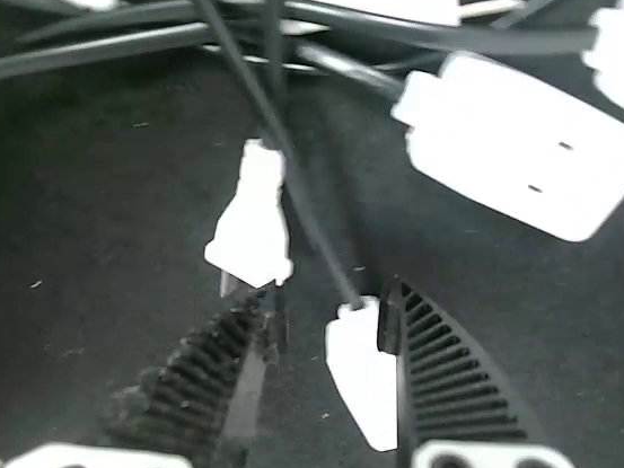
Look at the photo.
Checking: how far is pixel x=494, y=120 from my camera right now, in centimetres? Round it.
In this image, the depth of pixel x=494, y=120 is roughly 12 cm.
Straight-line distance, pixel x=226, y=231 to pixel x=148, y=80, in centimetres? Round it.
The segment joining pixel x=226, y=231 and pixel x=148, y=80 has a length of 4 cm.
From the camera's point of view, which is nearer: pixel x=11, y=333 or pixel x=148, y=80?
Looking at pixel x=11, y=333 and pixel x=148, y=80, the camera sits closer to pixel x=148, y=80.
